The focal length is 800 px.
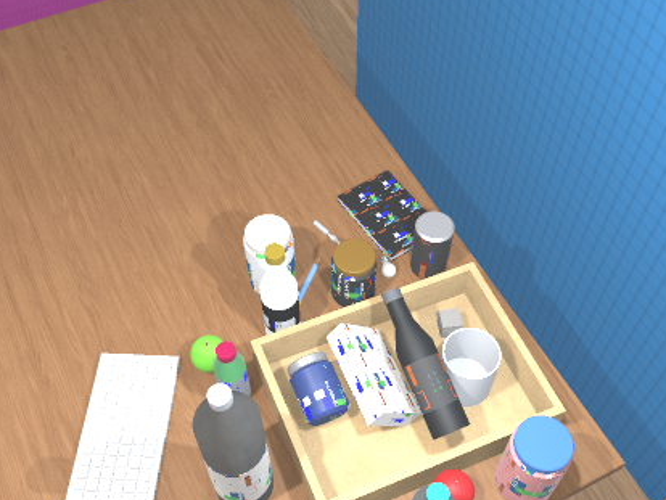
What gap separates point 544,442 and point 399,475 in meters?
0.21

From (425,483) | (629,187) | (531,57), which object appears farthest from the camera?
(531,57)

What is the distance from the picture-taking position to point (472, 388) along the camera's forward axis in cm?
122.2

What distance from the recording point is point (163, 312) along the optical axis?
1390 millimetres

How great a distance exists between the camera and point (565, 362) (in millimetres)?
1929

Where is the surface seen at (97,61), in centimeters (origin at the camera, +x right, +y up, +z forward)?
(-51.0, 40.7, 176.8)

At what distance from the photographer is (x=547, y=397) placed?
1211 mm

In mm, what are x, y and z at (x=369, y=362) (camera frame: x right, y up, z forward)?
(56, -176, 1241)

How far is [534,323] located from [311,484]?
1037 millimetres

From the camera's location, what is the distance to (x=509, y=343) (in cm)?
128.7

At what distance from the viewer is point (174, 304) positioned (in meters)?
1.40

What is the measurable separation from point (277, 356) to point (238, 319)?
112 mm

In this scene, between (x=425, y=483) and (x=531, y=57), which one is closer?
(x=425, y=483)

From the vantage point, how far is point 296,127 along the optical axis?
165.0 centimetres

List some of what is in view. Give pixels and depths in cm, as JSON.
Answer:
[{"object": "box", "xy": [372, 377], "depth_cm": 121.8}, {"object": "mug", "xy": [473, 362], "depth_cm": 132.0}]

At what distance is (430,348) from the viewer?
1.18 m

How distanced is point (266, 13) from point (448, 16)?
0.41 m

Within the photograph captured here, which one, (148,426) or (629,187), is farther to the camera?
(629,187)
